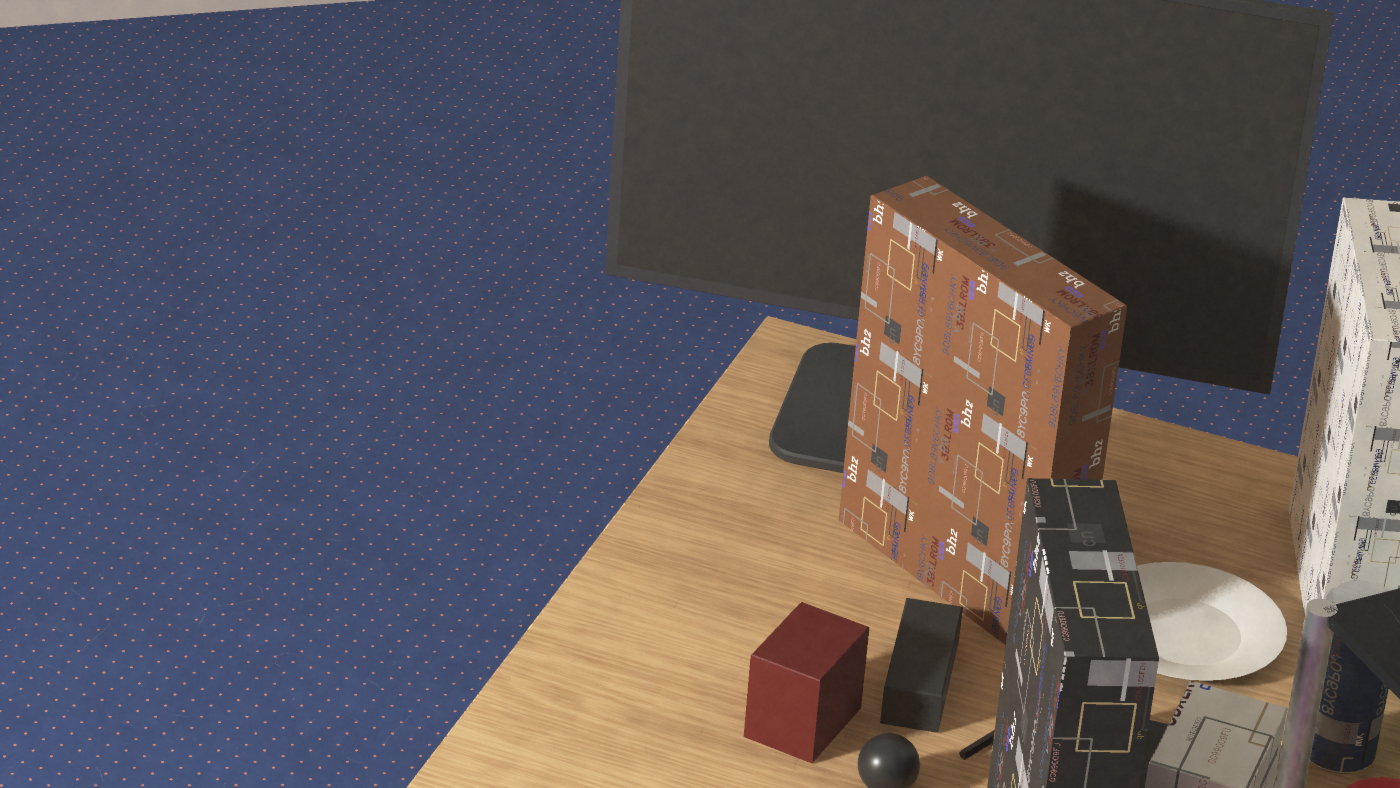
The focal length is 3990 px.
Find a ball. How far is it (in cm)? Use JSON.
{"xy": [888, 762], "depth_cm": 270.3}
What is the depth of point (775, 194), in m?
3.033
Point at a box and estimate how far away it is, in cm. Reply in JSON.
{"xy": [1353, 414], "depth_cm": 278.5}
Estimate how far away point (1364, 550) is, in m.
2.832
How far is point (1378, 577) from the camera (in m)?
2.844
